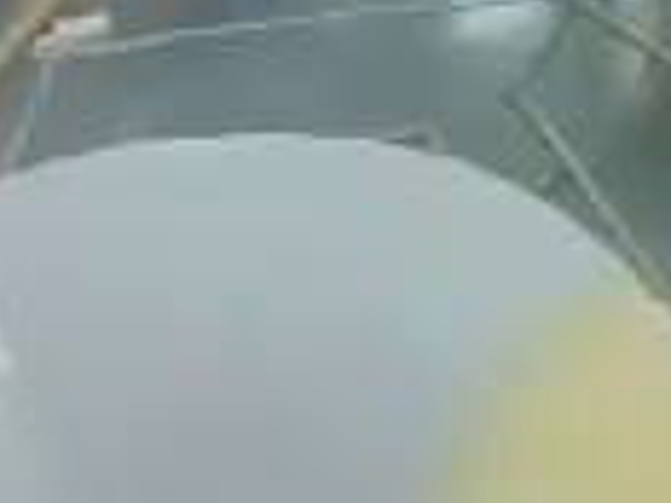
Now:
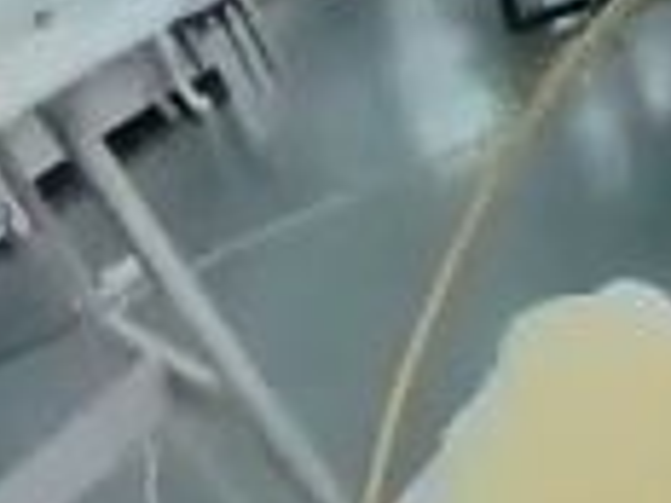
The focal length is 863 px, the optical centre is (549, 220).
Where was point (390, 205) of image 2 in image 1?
[386, 37]
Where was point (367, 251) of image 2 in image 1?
[317, 80]
